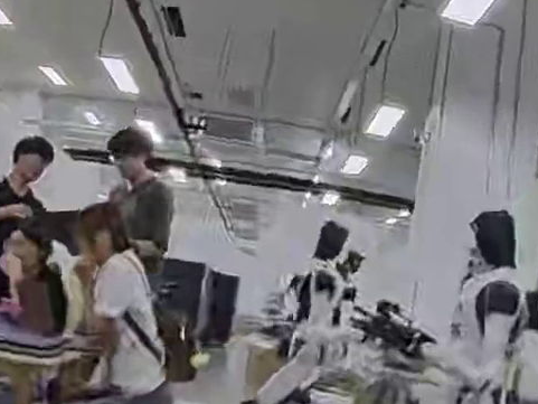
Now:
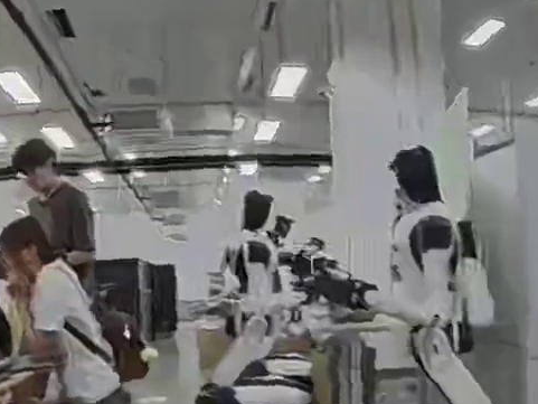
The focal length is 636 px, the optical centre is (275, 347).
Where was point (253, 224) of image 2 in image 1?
[325, 254]
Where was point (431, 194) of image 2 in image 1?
[505, 259]
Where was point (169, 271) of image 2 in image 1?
[233, 283]
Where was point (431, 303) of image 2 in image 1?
[485, 367]
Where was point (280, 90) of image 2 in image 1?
[375, 127]
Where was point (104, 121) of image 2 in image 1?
[198, 124]
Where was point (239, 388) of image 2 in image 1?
out of view
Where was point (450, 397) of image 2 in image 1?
out of view
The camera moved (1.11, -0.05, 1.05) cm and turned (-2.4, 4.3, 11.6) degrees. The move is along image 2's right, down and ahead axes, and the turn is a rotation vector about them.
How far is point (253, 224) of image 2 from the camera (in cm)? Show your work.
Match in image 1: (325, 254)
Lens distortion: small
With the camera's turn undone = (325, 254) rotated by (2.4, -4.3, -11.6) degrees = (255, 224)
Shift in x = 255 - 253 = 2 px, too small to triangulate
Depth by eye ≈ 385.4 cm
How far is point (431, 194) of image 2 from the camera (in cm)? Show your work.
Match in image 1: (505, 259)
Lens distortion: too large to triangulate
Depth by eye ≈ 259.4 cm
